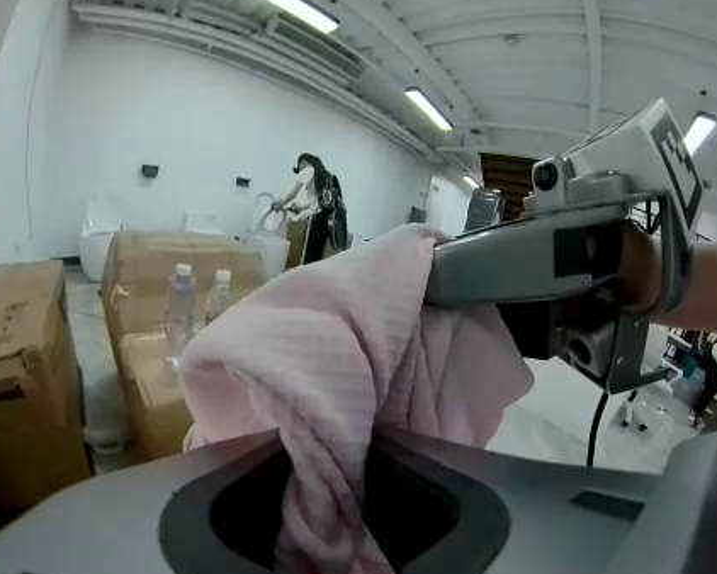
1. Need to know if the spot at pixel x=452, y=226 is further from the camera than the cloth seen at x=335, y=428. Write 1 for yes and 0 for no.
1
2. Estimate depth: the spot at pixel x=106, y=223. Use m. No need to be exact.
1.65
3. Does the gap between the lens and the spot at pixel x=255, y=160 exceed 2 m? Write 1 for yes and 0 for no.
1
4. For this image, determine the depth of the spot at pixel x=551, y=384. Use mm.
1330
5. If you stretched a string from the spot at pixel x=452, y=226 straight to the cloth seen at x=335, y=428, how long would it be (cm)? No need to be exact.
572
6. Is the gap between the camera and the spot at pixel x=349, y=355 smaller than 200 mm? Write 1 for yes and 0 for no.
1
